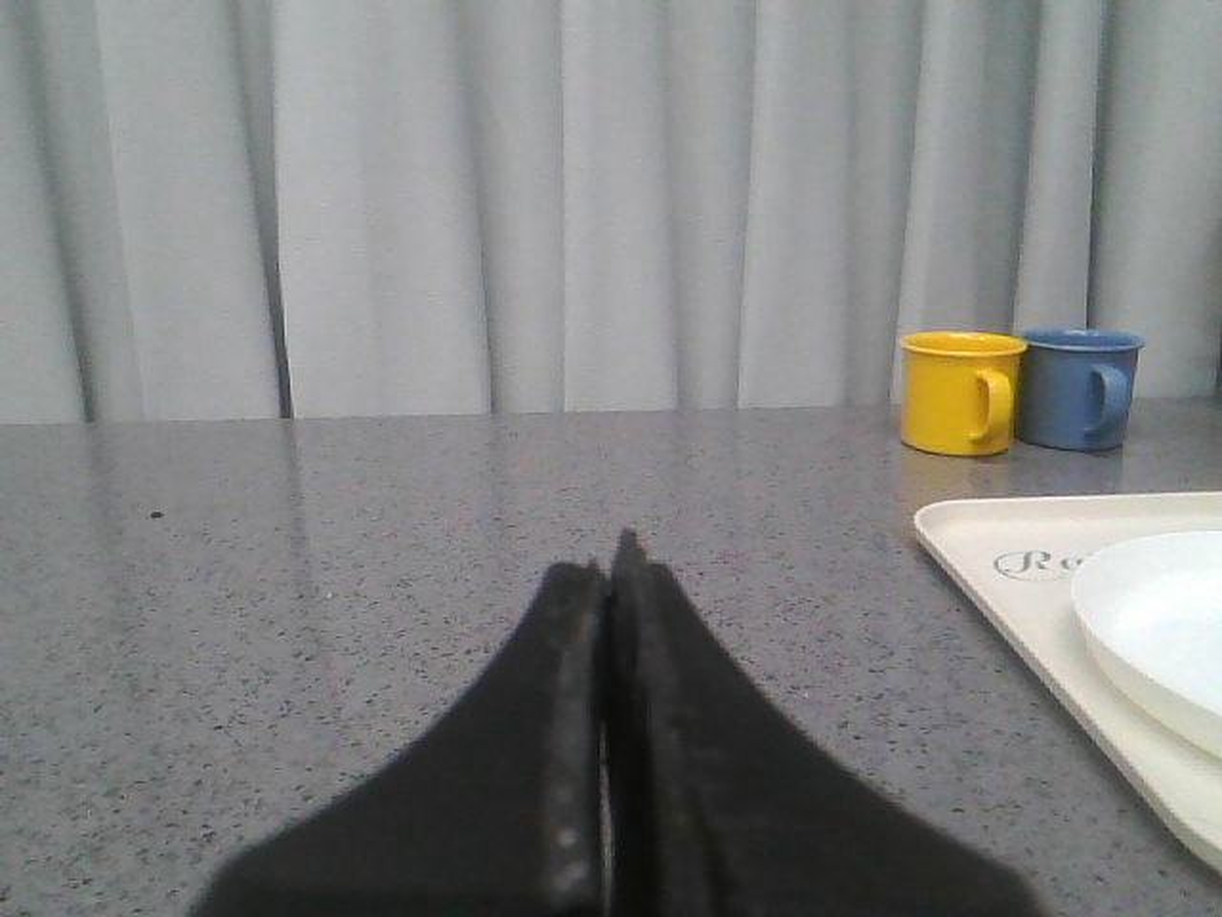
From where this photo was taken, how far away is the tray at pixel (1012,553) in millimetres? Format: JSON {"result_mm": 437}
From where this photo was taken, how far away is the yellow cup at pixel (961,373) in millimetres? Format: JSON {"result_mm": 574}
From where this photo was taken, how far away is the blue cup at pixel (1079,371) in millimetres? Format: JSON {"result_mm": 581}
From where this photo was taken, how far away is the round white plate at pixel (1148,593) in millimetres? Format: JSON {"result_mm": 379}
